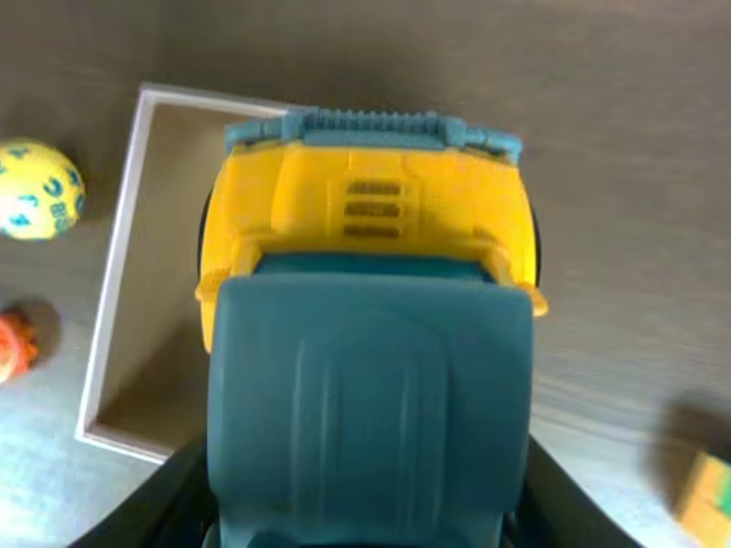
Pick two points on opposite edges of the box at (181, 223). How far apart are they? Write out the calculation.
Real span ~ 20.6 cm
Endpoints: (122, 452), (216, 93)
Span in pixels = sqrt((216 - 122)**2 + (452 - 93)**2) = 371 px
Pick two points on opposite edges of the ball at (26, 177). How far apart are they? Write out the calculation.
Real span ~ 6.8 cm
Endpoints: (26, 139), (26, 239)
Span in pixels = 239 - 139 = 100 px
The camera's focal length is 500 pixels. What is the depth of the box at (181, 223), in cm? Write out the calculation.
Depth = focal length * real span / span in pixels = 500 * 20.6 / 371 = 27.8 cm
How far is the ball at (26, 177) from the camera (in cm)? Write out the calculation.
Depth = focal length * real span / span in pixels = 500 * 6.8 / 100 = 34.0 cm
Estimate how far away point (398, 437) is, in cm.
6.2
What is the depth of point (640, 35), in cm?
32.4
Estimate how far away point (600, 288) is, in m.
0.325
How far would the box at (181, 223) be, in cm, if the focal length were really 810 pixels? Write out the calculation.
Depth = focal length * real span / span in pixels = 810 * 20.6 / 371 = 45.0 cm
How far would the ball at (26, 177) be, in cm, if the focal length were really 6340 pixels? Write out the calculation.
Depth = focal length * real span / span in pixels = 6340 * 6.8 / 100 = 431.1 cm
